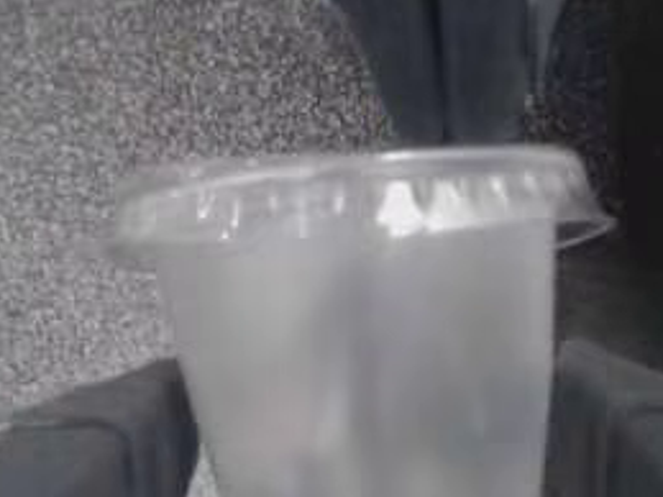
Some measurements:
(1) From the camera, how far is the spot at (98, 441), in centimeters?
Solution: 10.1 cm
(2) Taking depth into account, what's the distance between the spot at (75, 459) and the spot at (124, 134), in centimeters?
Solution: 9.9 cm
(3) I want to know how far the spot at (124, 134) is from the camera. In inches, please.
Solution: 7.6 in
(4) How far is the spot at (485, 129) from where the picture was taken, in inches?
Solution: 5.7 in
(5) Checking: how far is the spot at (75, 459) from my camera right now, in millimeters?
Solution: 97 mm
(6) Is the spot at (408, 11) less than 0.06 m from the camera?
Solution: no
